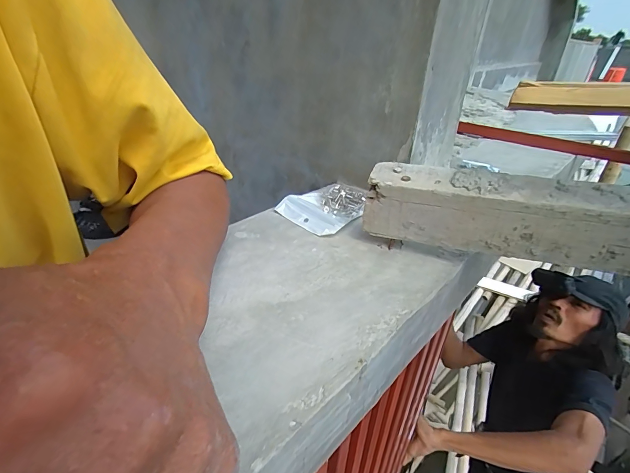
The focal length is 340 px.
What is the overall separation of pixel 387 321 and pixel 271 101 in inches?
15.09

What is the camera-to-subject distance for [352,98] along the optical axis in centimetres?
40.6

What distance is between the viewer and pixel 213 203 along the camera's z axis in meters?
0.260

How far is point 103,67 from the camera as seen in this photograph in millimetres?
176

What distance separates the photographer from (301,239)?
1.092ft

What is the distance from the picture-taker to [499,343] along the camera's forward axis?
43.56 inches

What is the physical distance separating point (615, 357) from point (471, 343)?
388 mm

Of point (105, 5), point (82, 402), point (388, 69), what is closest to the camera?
point (82, 402)

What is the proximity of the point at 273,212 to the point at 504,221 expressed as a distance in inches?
8.91

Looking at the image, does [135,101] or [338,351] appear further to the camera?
[338,351]

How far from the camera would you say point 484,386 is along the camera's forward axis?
2.330 metres

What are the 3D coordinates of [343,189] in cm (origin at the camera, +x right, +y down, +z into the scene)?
(3.4, -5.6, 40.6)

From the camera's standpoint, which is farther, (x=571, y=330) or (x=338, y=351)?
(x=571, y=330)

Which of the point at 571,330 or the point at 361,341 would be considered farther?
the point at 571,330

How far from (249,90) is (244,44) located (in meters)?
0.062

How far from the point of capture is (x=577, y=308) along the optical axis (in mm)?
874

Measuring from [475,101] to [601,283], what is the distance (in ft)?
2.677

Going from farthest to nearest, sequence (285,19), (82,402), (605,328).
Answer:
1. (605,328)
2. (285,19)
3. (82,402)

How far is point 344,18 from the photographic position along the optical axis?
0.385 meters

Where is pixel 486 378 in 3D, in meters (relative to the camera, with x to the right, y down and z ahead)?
(1.180, 0.976, 2.342)

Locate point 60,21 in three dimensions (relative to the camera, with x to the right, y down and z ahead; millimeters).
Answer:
(-122, -102, 163)

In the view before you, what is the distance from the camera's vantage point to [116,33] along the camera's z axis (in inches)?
7.12

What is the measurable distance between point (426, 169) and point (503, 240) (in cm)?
8.4
